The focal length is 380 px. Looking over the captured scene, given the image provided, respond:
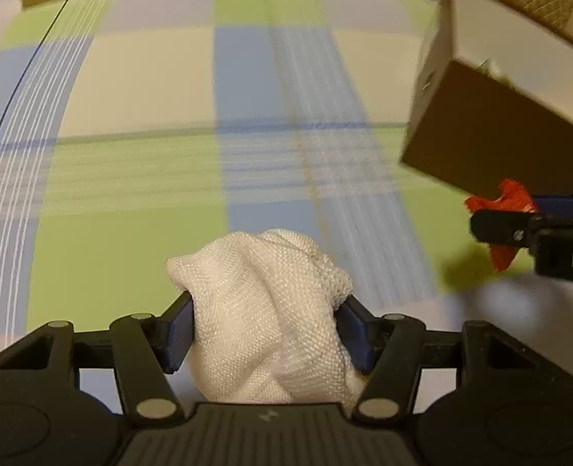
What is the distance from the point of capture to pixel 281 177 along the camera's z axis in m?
0.30

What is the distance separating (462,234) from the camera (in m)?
0.30

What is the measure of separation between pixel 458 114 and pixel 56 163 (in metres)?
0.33

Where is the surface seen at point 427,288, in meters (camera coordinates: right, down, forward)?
(0.106, 0.042, 0.271)

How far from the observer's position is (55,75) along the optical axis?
325 millimetres

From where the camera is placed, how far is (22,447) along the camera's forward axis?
43 mm

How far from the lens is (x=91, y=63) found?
34.0 cm

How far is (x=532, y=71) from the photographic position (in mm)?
406

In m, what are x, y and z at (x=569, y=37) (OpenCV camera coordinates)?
(0.371, -0.242, 0.341)

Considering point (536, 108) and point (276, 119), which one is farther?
point (276, 119)

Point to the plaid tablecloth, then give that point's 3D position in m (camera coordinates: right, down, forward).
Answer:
(126, 169), at (-0.128, -0.050, 0.284)

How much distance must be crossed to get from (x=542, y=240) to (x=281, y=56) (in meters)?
0.34

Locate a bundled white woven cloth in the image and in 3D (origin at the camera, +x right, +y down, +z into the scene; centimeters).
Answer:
[274, 312], at (-0.4, 2.6, 12.6)

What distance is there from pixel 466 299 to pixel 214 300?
0.22 meters

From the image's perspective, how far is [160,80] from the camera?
0.34 meters

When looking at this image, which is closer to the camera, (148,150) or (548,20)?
(148,150)

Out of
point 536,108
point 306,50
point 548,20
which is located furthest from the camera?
point 548,20

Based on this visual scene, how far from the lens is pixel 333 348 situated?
11.7cm

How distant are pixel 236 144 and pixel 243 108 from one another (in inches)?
1.79

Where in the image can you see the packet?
(506,202)
